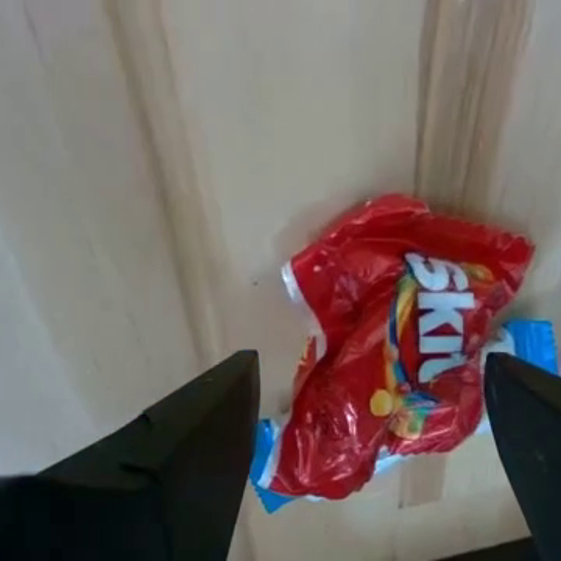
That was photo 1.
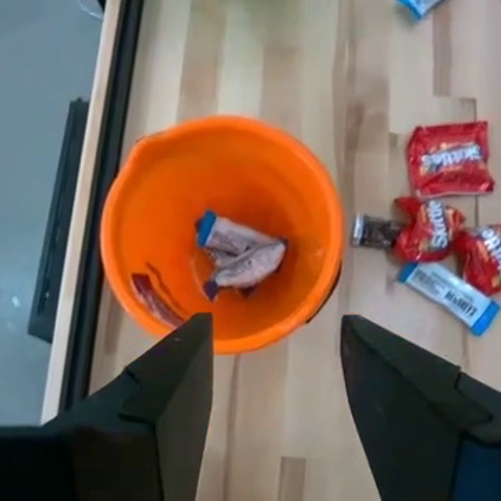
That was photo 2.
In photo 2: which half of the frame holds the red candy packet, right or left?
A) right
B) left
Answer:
A
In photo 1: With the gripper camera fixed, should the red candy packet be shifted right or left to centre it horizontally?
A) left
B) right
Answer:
A
